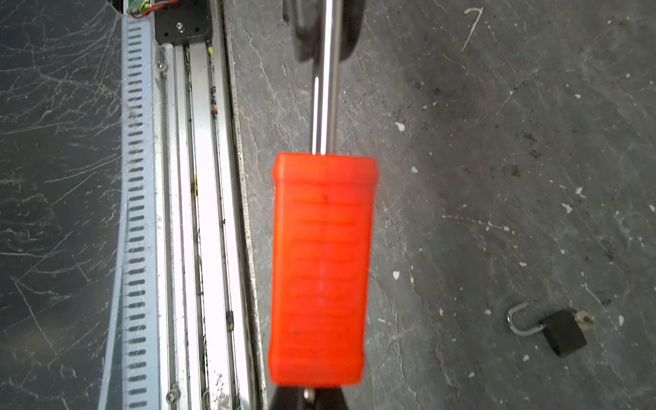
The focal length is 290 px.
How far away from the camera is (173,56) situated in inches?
13.77

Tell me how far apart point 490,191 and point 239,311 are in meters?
0.300

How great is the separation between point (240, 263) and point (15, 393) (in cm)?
24.8

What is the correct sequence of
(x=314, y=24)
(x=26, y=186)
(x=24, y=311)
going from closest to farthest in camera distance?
(x=314, y=24), (x=24, y=311), (x=26, y=186)

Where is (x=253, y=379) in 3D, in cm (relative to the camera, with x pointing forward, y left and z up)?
(29.3, 7.6, -16.3)

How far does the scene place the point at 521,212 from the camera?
335mm

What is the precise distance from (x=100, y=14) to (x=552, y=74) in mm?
585

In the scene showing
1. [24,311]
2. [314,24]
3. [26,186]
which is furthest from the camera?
[26,186]

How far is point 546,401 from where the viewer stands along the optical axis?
30.2cm

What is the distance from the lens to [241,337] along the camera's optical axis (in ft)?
0.971

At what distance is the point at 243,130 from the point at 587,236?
1.302ft

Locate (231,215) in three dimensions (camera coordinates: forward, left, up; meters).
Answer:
(0.319, 0.110, -0.011)

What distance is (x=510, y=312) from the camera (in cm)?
31.2

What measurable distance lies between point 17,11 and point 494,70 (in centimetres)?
63.3

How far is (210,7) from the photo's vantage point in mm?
369

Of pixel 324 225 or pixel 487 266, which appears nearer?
pixel 324 225

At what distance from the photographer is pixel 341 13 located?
6.2cm

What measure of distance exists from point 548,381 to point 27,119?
63.9 centimetres

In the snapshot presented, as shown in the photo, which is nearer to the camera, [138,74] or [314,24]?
[314,24]

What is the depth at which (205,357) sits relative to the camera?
0.299m

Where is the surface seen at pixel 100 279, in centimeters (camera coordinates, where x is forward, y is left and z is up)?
(29.7, 24.4, -7.5)

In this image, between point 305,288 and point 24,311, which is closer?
point 305,288

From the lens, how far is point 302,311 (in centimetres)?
6.4
